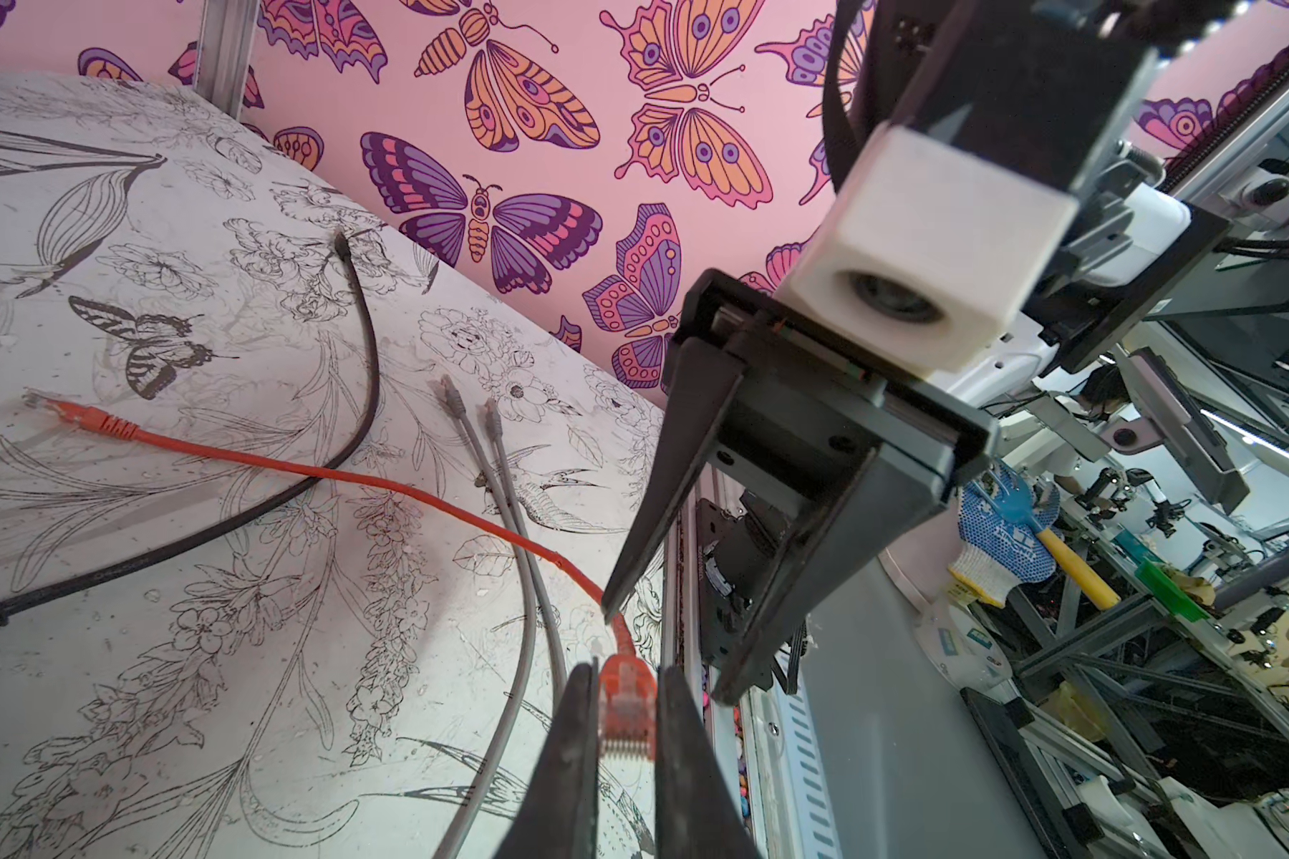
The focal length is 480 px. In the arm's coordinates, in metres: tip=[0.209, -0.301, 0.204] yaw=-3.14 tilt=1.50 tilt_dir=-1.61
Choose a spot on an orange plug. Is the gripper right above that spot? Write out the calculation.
Orange plug: pixel (626, 675)
Where the gripper would land: (612, 708)
Offset right in the picture: about 0.005 m
Offset up in the picture: about 0.009 m
Picture right, in the arm's axes = (cos(yaw), sin(yaw)) = (cos(-3.14), sin(-3.14)) = (-1.000, -0.002)
Picture up, in the arm's axes = (-sin(yaw), cos(yaw)) = (0.002, -1.000)
Move = offset right * picture right + offset up * picture up = 0.005 * (-1.000, -0.002) + 0.009 * (0.002, -1.000) = (-0.005, -0.009) m
New position = tip + move = (0.209, -0.301) + (-0.005, -0.009) = (0.204, -0.310) m
Distance to move = sqrt((-0.005)^2 + (-0.009)^2) = 0.010 m
Lined up (within 0.02 m)? 0.010 < 0.02, so yes
